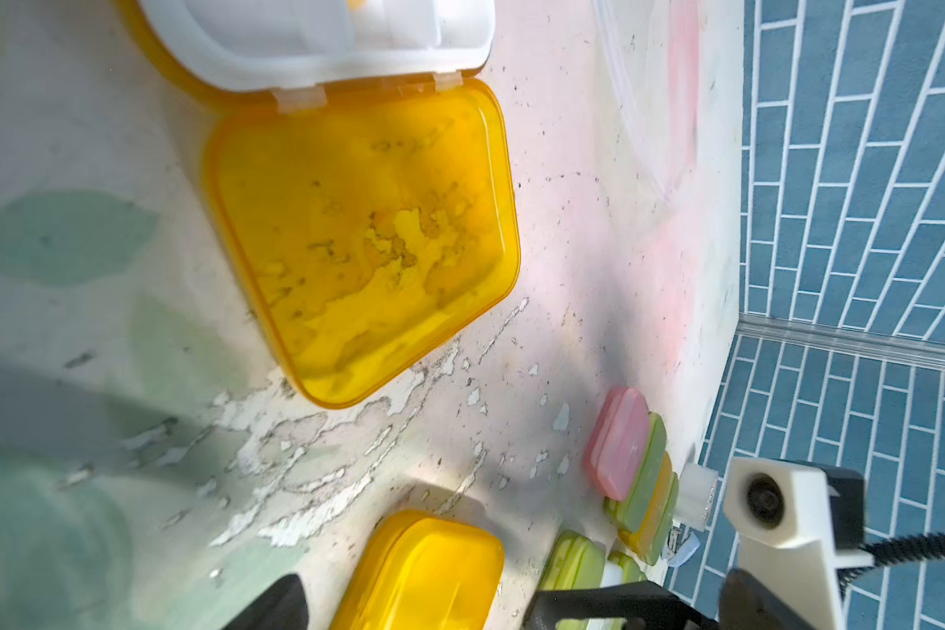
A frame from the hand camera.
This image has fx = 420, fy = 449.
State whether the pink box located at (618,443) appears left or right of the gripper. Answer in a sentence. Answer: Aligning the TCP with the pink box located at (618,443) requires a shift to the right.
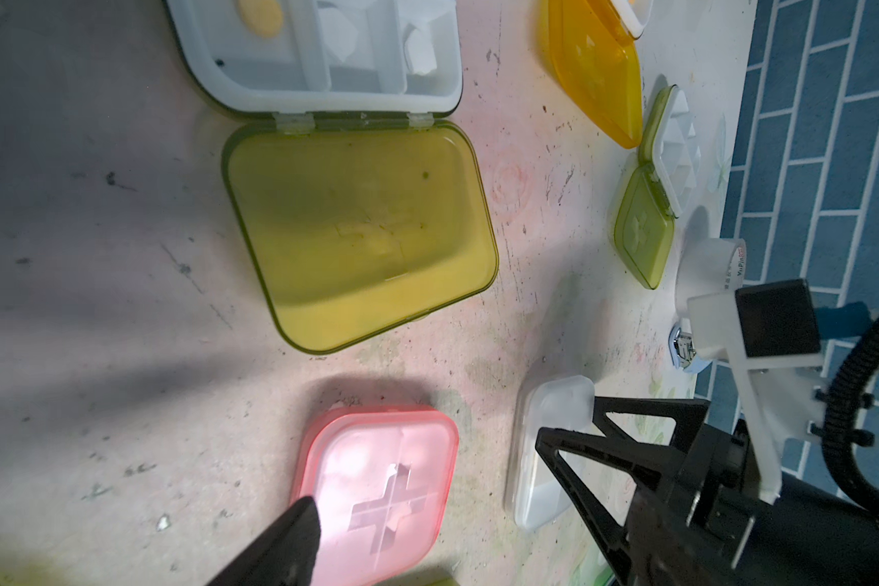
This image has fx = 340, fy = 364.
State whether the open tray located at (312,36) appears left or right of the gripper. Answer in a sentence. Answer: Aligning the TCP with the open tray located at (312,36) requires a shift to the left.
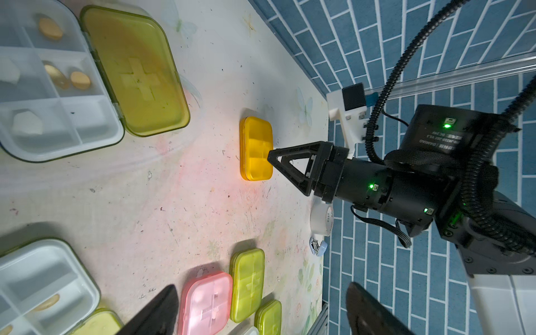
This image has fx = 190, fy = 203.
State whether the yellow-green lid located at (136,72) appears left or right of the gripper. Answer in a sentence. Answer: Aligning the TCP with the yellow-green lid located at (136,72) requires a shift to the left.
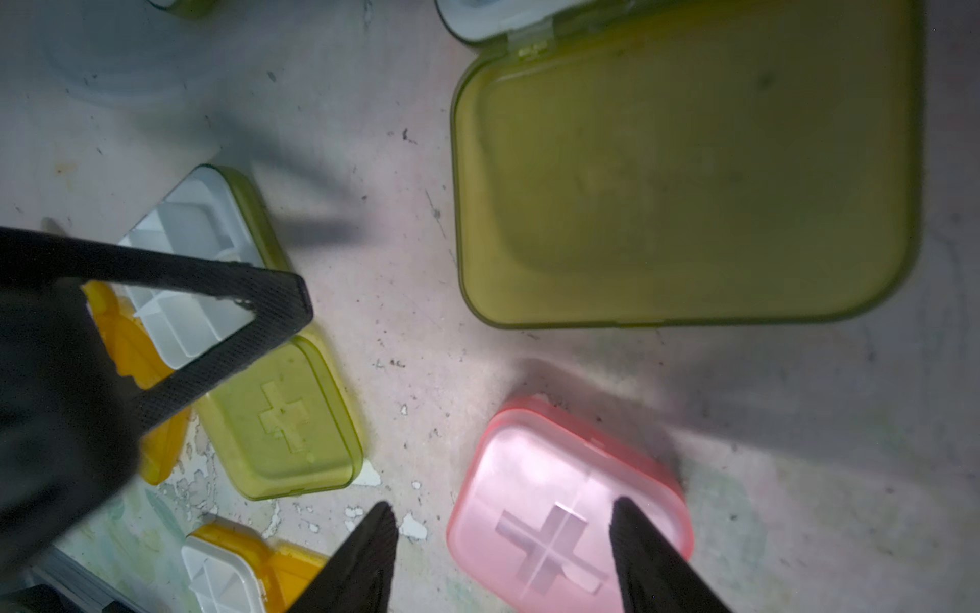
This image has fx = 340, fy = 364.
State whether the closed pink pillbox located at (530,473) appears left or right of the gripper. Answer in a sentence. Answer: Aligning the TCP with the closed pink pillbox located at (530,473) requires a shift to the right.
